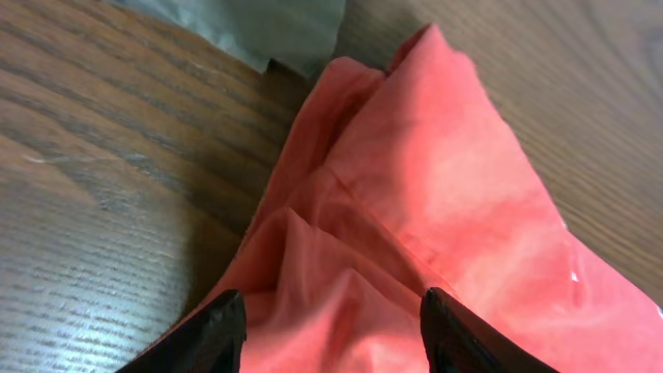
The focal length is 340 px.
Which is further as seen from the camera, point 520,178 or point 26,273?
point 520,178

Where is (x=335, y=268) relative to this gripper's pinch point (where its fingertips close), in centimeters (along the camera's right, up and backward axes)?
(0.1, -0.3, -5.7)

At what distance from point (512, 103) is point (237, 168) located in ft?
0.562

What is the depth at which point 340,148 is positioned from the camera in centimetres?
16.2

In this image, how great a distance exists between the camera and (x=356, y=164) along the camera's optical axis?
6.43 inches

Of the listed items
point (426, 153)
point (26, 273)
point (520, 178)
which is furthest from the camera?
point (520, 178)

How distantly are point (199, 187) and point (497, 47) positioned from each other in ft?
0.628

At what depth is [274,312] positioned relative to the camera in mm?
140

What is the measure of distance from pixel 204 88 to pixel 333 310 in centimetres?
11.0

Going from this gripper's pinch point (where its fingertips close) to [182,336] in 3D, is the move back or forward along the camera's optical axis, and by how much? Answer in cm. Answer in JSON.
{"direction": "back", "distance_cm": 3.0}

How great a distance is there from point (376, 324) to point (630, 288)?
214 millimetres

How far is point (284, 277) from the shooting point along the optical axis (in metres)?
0.143

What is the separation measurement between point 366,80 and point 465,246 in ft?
0.340

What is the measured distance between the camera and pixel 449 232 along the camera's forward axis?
18.1 cm

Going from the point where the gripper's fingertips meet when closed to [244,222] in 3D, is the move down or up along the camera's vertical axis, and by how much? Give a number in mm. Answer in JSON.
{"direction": "up", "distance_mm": 18}

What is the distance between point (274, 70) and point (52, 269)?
118 mm

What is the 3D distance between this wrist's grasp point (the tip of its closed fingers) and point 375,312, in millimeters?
61

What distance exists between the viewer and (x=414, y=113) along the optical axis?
17.0 centimetres

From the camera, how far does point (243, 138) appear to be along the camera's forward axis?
0.149 metres

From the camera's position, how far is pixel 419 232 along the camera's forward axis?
0.570 ft

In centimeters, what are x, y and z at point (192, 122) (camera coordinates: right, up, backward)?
(-6.0, 2.7, -14.1)

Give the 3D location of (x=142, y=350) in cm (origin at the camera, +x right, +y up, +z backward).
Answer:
(-7.6, -6.5, -13.2)

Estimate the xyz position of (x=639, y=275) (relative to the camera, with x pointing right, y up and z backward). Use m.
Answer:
(0.230, -0.066, -0.251)

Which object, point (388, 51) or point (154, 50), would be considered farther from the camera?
point (388, 51)

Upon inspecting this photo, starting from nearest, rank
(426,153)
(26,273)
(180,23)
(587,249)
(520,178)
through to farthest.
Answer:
(26,273) < (180,23) < (426,153) < (520,178) < (587,249)

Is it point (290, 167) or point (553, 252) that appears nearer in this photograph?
point (290, 167)

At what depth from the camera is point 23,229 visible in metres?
0.120
